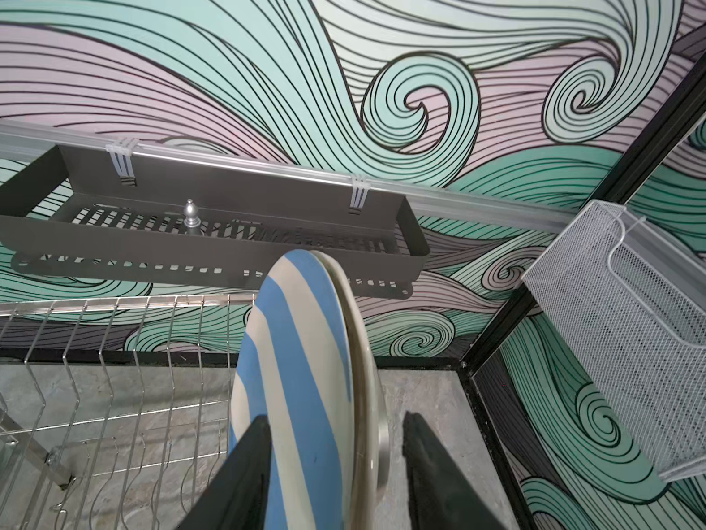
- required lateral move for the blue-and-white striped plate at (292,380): left
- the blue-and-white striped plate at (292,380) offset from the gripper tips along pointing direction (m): 0.064
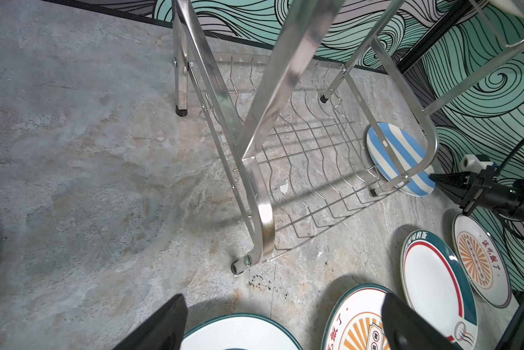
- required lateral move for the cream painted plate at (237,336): left
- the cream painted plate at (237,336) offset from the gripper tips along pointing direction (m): 0.068
